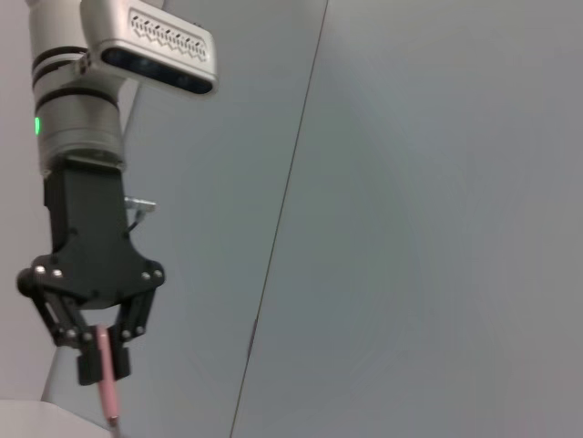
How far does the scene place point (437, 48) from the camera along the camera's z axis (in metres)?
0.682

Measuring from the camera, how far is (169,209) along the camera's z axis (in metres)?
0.844

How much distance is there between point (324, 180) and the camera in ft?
2.333

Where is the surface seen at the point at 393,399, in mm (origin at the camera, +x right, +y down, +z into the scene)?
(99, 187, 579)

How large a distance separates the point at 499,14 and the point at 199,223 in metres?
0.478

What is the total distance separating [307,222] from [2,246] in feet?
1.476

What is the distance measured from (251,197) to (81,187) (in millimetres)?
432

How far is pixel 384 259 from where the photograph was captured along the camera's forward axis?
632mm

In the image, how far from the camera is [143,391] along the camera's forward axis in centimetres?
76.7

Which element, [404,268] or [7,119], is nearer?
[404,268]

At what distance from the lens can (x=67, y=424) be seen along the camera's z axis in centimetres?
77.0

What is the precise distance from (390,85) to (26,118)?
1.734ft

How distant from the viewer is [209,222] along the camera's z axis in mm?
793

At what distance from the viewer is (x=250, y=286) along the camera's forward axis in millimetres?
721

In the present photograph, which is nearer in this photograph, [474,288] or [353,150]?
[474,288]

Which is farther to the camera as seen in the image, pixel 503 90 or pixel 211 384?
pixel 211 384

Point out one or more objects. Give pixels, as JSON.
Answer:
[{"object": "pink spoon", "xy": [106, 384]}]

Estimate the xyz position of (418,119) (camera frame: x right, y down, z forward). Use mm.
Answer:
(145, -122, 666)
